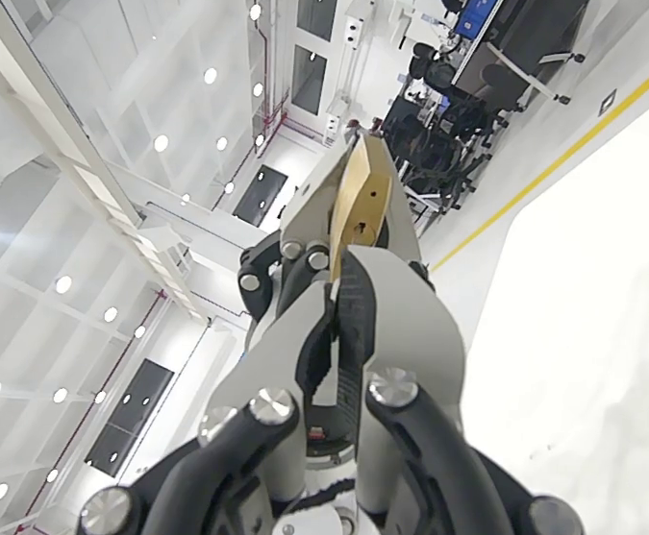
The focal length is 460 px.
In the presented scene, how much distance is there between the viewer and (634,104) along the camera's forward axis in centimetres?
207.4

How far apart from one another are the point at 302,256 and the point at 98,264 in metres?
5.70

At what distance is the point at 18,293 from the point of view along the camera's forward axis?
4155mm

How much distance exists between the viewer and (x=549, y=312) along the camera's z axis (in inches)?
18.18

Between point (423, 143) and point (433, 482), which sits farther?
point (423, 143)

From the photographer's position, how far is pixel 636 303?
1.132ft

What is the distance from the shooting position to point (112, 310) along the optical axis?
6.01 m

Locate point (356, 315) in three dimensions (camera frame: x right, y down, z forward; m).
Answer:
(0.009, 0.011, 0.111)

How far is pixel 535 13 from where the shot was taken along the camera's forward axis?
2.76m

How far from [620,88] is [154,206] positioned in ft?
14.12

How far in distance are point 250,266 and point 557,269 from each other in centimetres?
39.6

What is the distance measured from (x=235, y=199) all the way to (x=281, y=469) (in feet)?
22.02

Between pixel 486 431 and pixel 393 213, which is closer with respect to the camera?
pixel 393 213

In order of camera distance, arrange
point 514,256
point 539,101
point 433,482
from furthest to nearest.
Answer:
point 539,101 → point 514,256 → point 433,482

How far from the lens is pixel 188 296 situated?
630.3 centimetres

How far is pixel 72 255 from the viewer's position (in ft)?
15.49

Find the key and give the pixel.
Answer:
[340, 272]

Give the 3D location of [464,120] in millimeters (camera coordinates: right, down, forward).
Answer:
(1406, -1441, 4572)
